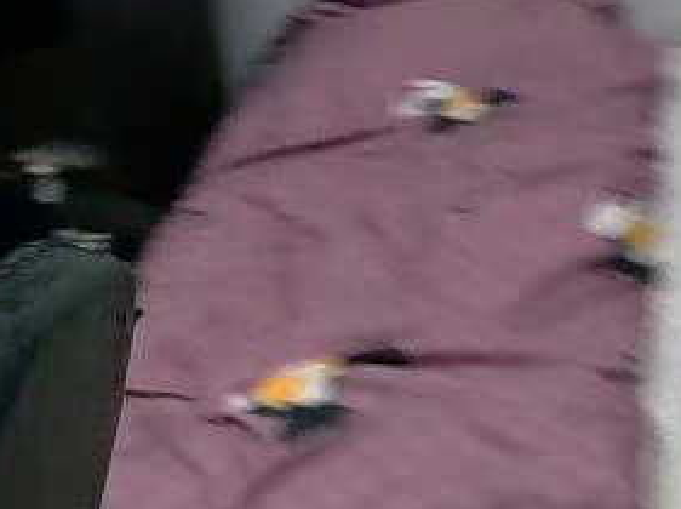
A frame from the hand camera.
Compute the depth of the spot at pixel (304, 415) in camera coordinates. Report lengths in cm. I'd say 68.1 centimeters.
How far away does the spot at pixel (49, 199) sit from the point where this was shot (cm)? It's roughly 119.9 centimeters from the lens.
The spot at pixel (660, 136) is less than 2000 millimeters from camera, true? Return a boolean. True
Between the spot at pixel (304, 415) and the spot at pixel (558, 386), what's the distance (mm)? My estimate is 173 millimeters.
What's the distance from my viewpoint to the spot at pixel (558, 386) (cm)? About 66.3 centimeters.
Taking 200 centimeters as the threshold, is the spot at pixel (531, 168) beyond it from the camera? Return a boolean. False
